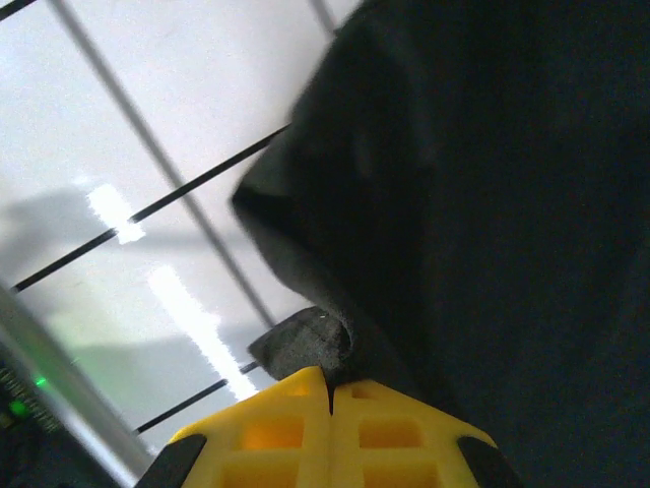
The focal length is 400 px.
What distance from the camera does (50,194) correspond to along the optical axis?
0.189 meters

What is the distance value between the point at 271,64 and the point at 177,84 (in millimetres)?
45

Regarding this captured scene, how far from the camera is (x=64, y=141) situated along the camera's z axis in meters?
0.184

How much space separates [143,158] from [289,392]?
0.503 ft

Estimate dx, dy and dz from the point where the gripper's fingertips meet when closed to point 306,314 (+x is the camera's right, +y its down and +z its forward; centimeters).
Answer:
(-1.0, 0.1, 11.4)

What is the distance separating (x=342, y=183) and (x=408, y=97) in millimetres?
51

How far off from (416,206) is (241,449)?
16.5 cm

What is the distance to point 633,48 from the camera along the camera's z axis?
0.637 feet

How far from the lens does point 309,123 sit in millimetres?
188

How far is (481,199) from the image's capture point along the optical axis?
8.21 inches

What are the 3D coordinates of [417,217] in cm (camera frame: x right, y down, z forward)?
(4.9, -1.5, 20.8)

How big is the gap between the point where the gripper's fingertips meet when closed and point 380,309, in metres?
0.125

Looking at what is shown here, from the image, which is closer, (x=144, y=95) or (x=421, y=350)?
(x=144, y=95)

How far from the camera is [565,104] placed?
0.663 feet

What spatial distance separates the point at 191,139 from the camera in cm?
19.0

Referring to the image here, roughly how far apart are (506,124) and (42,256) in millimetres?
240

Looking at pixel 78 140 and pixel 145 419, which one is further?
pixel 145 419

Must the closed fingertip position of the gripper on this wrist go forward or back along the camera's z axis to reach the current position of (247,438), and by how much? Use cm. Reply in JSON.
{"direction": "back", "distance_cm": 2.5}

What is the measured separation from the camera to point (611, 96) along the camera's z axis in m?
0.201

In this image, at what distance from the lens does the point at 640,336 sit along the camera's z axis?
0.231m

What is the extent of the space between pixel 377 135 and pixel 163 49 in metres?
0.106

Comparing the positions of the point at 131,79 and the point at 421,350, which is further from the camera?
the point at 421,350

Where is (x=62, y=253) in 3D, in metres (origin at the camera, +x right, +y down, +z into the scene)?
(-0.128, 0.004, 0.196)

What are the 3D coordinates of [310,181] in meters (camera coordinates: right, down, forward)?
(-0.006, -0.031, 0.193)

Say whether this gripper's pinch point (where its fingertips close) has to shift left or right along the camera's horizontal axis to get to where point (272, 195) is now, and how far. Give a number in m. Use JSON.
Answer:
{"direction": "left", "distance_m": 0.025}
